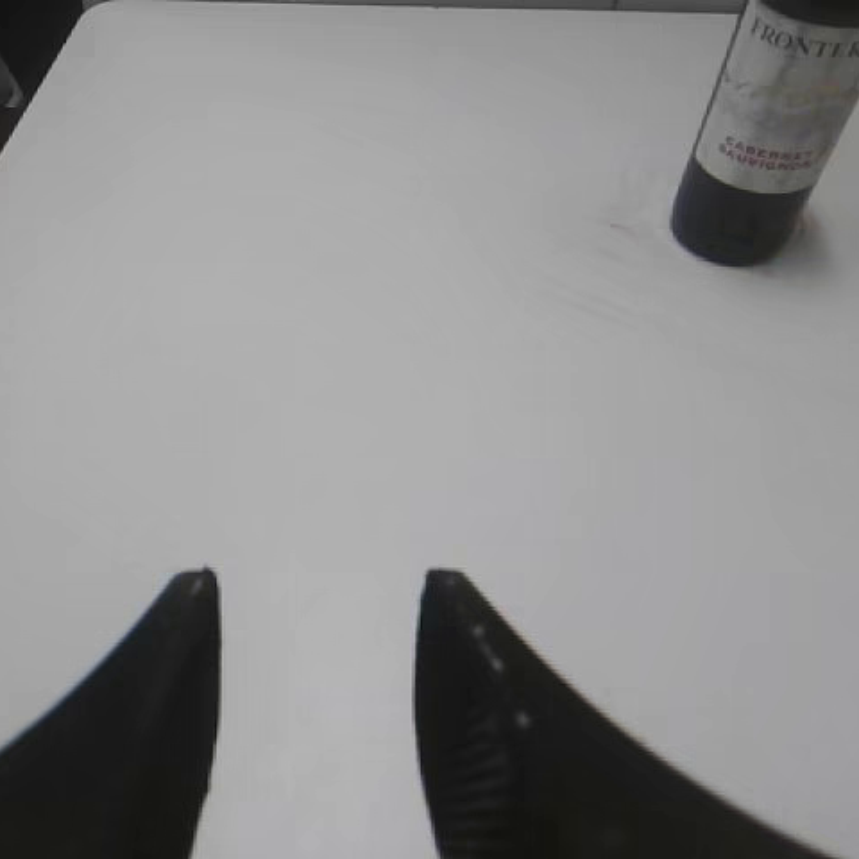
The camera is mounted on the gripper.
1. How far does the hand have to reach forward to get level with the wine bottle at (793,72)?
29.6 cm.
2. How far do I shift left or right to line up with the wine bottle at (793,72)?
Right 20.2 cm.
